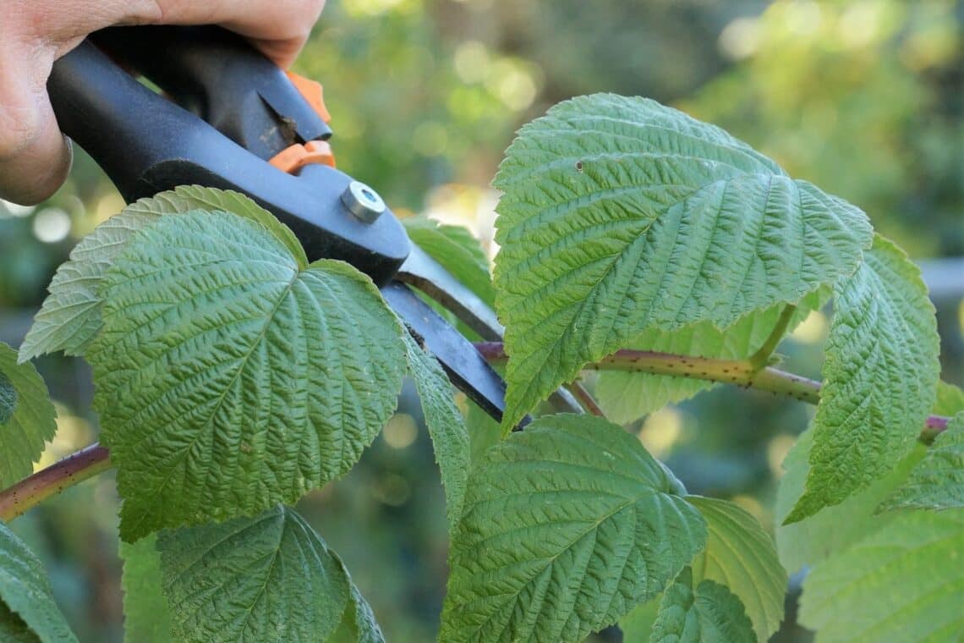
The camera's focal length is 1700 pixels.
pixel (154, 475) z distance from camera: 13.6 inches
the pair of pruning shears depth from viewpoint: 16.8 inches
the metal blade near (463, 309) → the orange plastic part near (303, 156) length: 2.3 inches
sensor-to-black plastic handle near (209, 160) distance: 16.5 inches
